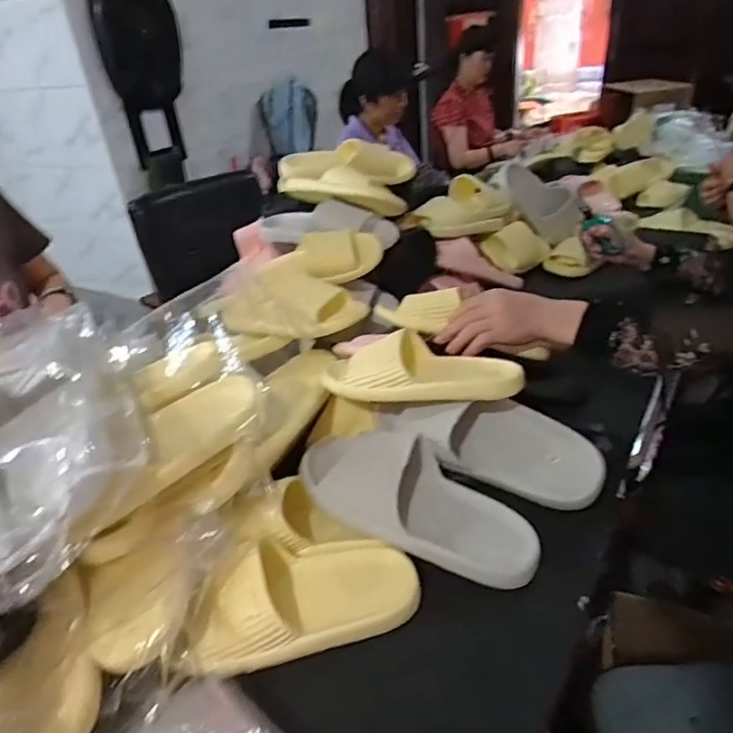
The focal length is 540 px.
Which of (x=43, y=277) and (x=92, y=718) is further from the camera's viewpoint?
(x=43, y=277)

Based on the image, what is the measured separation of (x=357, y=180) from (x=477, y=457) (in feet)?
1.82

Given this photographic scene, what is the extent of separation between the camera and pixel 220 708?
421 millimetres

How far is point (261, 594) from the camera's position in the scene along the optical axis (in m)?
0.49

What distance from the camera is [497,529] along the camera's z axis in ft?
1.85

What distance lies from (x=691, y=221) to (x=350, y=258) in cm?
140.2

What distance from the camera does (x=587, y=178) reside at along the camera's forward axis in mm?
2191

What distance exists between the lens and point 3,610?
0.39 meters

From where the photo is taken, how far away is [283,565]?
0.55 metres

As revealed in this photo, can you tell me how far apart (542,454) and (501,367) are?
0.351 ft

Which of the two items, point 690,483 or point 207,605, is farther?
point 690,483

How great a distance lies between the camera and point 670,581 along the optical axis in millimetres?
1353

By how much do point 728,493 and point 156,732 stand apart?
1.36 metres

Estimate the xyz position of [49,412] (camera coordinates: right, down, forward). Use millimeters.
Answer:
(-282, 41, 481)

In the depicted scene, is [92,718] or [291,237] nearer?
[92,718]

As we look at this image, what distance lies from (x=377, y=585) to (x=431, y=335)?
0.34 metres

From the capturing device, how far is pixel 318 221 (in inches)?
36.88

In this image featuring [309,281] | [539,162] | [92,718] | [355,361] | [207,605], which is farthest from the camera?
[539,162]

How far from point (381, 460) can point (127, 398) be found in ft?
0.86

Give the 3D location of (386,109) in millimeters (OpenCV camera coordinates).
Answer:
(76, -965, 2036)

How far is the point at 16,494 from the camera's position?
0.47m

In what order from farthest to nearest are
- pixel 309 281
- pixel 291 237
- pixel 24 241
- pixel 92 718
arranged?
pixel 24 241 → pixel 291 237 → pixel 309 281 → pixel 92 718

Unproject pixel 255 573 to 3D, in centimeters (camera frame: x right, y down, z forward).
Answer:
(-10.2, 19.0, 49.6)
